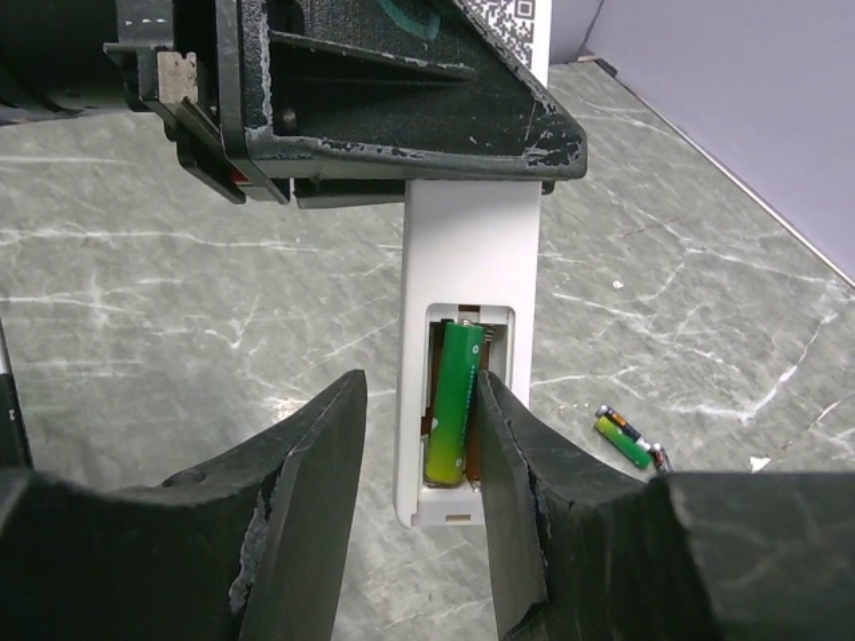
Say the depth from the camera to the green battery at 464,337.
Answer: 138 millimeters
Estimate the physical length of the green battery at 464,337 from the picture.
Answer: 44 millimeters
